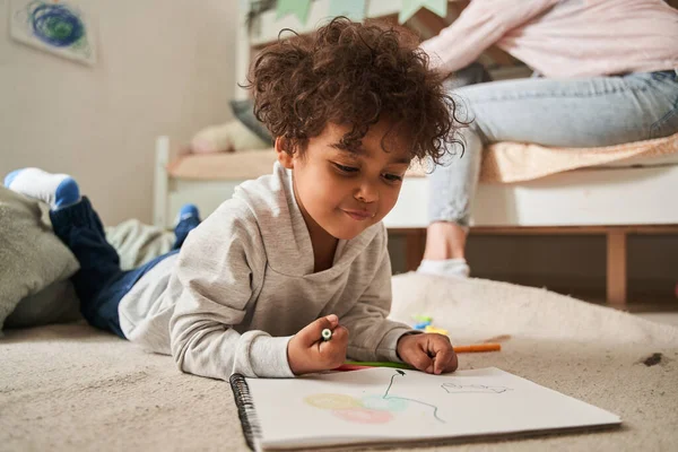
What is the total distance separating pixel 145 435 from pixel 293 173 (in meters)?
0.34

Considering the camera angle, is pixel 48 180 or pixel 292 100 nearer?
pixel 292 100

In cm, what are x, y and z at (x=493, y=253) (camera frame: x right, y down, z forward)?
(62, 11, 228)

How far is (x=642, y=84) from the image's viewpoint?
1048 mm

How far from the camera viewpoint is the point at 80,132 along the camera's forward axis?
5.32 feet

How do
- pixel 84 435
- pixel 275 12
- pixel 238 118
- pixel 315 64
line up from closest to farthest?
pixel 84 435, pixel 315 64, pixel 238 118, pixel 275 12

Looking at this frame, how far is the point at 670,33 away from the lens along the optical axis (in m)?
1.06

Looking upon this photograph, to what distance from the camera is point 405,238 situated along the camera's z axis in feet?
7.61

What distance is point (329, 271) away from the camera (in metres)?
0.68

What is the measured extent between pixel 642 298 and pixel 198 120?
1556 mm

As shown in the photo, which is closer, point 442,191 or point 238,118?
point 442,191

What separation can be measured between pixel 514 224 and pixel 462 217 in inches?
5.3

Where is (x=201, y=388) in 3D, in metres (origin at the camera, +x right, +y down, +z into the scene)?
(-0.14, 0.16, 0.56)

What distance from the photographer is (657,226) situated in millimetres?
1472

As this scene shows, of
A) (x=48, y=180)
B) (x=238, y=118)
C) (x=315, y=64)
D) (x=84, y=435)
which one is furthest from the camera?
(x=238, y=118)

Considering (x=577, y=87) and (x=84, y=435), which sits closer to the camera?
(x=84, y=435)

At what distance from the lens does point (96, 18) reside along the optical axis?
1.64m

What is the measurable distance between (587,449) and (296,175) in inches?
15.6

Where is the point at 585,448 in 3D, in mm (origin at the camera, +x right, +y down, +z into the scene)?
(179, 161, 412)

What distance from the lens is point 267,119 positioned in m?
0.66

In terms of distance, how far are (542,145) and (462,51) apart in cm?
26

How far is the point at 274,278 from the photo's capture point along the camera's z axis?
0.66 m

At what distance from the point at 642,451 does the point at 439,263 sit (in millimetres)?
715
